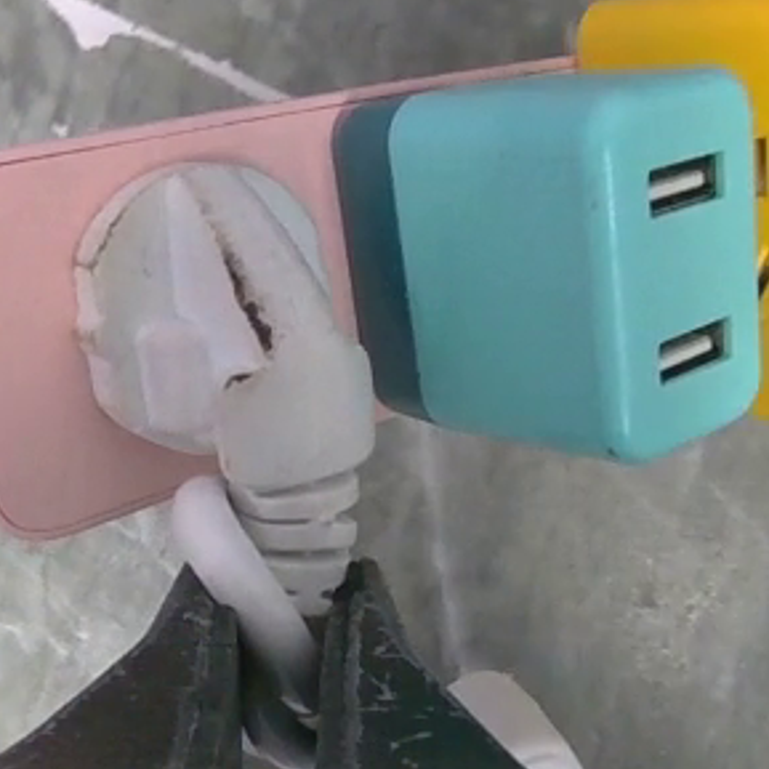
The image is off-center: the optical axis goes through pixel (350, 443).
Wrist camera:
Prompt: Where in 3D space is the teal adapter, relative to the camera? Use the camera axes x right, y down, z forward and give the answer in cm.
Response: (2.1, -2.6, 12.3)

